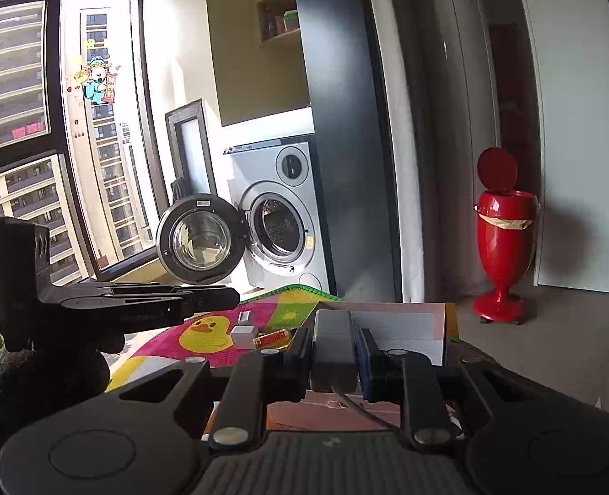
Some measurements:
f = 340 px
Question: Straight-line distance, the spot at pixel (x=269, y=232) to the spot at pixel (x=548, y=156)? Report lengths in metres.
Answer: I'd say 1.53 m.

Question: Tell me the distance from the viewpoint to the spot at pixel (x=105, y=76). Report lengths in metres.
Answer: Depth: 1.91 m.

Question: Need depth of the spot at pixel (x=328, y=157) from the camera. Report lengths in metres.
Answer: 1.45 m, roughly.

Question: Find the distance between the spot at pixel (x=236, y=88) and the camera. Report lengths in metres.
Answer: 1.84 m or so.

Question: Tell me the distance from the viewpoint to the spot at pixel (x=269, y=232). Report lengths in metres.
Answer: I'd say 1.94 m.

Question: Which one's nearer, the spot at pixel (x=544, y=216) or the spot at pixel (x=485, y=202)?
Answer: The spot at pixel (x=485, y=202).

Question: I'm wondering how far the spot at pixel (x=544, y=216) is from the spot at pixel (x=105, y=76). Report lengths in metres.
Answer: Somewhere around 2.86 m.

